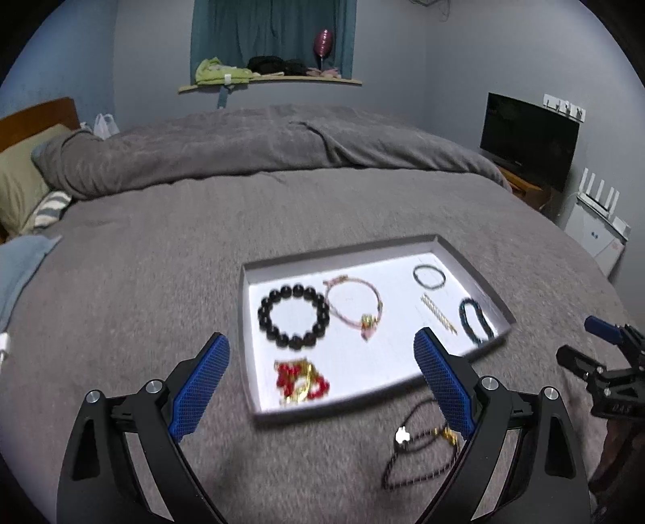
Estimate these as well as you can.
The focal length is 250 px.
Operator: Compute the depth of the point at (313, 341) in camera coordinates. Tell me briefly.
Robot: Along the camera's viewing axis, the point at (313, 341) is 24.5 cm out.
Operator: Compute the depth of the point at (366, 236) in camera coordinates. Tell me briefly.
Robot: Along the camera's viewing axis, the point at (366, 236) is 40.5 cm out.
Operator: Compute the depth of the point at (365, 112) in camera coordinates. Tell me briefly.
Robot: Along the camera's viewing axis, the point at (365, 112) is 115.8 cm out.
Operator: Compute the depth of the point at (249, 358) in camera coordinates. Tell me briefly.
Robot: Along the camera's viewing axis, the point at (249, 358) is 21.8 cm out.
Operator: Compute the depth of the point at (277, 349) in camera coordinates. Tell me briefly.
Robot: Along the camera's viewing axis, the point at (277, 349) is 24.1 cm out.
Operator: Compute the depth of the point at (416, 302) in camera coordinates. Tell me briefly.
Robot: Along the camera's viewing axis, the point at (416, 302) is 29.2 cm out.
